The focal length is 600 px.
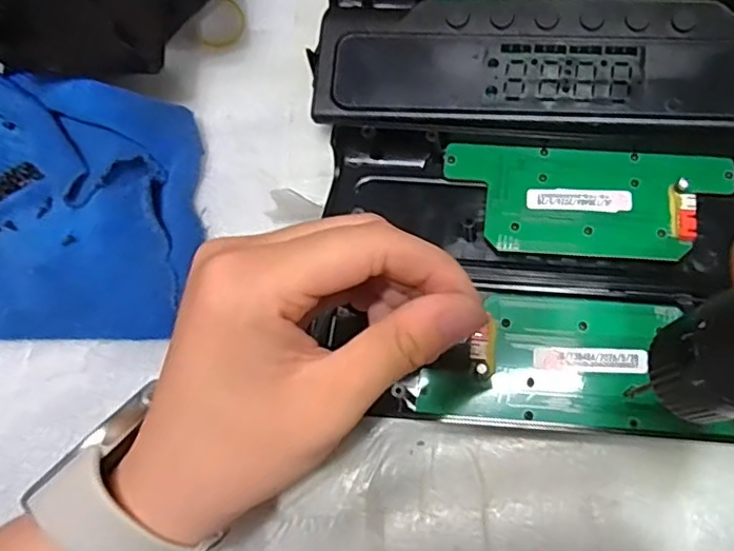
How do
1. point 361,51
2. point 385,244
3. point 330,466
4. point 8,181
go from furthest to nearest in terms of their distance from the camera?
1. point 8,181
2. point 361,51
3. point 330,466
4. point 385,244

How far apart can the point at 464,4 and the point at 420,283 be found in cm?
17.3

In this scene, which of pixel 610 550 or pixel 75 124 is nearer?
pixel 610 550

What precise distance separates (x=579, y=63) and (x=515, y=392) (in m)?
0.157

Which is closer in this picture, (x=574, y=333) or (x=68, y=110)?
(x=574, y=333)

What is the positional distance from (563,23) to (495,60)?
0.125ft

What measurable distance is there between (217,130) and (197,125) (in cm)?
1.1

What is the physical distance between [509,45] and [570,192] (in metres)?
0.078

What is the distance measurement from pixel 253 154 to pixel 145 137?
0.159 ft

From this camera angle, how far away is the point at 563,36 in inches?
10.89

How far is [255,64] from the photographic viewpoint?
1.133 ft

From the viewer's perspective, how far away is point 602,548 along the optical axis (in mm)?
234

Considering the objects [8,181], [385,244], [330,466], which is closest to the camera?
[385,244]

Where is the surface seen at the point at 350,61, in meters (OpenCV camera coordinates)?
(-0.005, -0.105, 0.302)

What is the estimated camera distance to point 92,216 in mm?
324

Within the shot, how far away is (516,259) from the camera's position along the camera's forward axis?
0.279m

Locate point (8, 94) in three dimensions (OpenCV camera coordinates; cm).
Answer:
(-17.1, -9.1, 34.4)

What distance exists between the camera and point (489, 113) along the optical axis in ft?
0.922

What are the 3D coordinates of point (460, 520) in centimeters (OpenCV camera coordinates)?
(4.0, 10.1, 24.8)

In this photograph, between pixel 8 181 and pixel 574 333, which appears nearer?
pixel 574 333

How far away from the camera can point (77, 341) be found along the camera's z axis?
30.9 cm

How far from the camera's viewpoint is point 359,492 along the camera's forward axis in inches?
10.31

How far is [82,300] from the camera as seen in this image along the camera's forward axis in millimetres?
313
